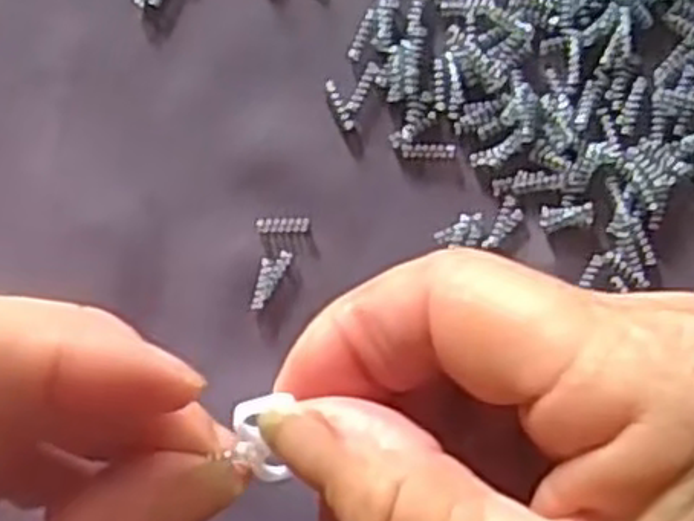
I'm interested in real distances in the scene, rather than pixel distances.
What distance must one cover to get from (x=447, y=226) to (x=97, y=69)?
0.283ft

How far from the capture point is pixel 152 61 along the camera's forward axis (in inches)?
9.08

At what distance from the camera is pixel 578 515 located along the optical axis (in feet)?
0.519

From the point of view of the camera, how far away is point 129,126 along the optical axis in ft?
0.756

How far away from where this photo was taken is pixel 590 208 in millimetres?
225

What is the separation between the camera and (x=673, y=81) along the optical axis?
8.87 inches

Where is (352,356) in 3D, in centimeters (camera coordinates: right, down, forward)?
(0.1, 1.6, 17.5)

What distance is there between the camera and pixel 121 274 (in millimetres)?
229

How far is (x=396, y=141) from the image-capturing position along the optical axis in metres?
0.228

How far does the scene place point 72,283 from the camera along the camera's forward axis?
0.230 metres

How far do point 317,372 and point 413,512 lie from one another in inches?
1.21

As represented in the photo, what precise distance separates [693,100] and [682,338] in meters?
0.093

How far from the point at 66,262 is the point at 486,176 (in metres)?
0.095

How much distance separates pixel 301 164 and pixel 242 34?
0.032m

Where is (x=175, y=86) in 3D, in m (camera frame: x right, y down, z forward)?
(-0.039, -0.039, 0.231)

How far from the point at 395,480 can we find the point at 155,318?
8.7 cm

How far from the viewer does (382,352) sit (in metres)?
0.171

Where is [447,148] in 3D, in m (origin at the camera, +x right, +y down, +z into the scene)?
(0.022, -0.025, 0.228)
